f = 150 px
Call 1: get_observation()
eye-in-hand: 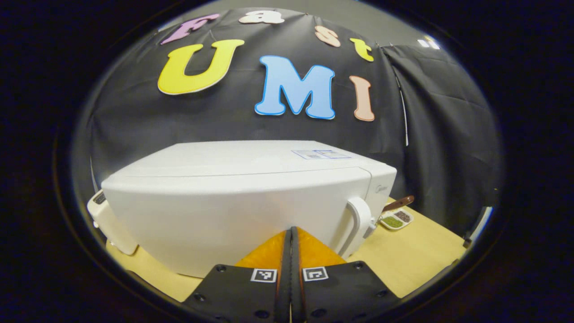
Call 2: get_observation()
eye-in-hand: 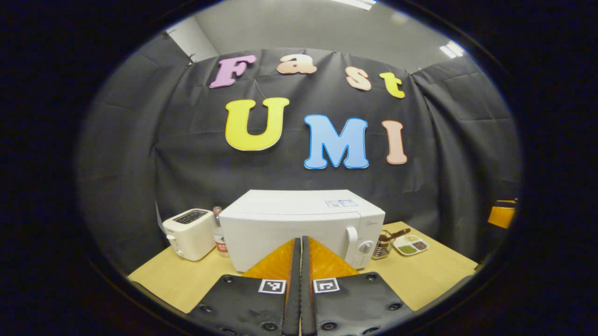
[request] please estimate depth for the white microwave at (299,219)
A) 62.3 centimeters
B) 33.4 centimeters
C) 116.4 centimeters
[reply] B
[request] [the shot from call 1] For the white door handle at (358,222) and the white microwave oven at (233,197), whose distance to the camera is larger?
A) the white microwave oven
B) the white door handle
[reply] B
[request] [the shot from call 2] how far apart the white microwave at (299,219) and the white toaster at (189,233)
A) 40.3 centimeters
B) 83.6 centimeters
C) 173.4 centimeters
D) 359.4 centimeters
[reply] A
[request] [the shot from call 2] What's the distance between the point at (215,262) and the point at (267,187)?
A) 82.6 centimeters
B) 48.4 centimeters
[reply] B
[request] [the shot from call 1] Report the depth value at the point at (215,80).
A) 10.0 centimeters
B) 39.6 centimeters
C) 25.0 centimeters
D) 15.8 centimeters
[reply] B
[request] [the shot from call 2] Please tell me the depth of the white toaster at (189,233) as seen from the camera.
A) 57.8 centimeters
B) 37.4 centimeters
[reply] B
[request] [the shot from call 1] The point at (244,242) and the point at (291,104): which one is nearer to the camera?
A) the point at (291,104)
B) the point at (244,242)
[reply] B
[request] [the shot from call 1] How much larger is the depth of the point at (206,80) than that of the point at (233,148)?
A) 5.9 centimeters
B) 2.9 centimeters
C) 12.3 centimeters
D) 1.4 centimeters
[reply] C
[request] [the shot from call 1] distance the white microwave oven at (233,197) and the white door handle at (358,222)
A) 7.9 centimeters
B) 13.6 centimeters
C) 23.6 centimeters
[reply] B
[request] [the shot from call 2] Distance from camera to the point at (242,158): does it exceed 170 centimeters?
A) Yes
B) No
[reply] B
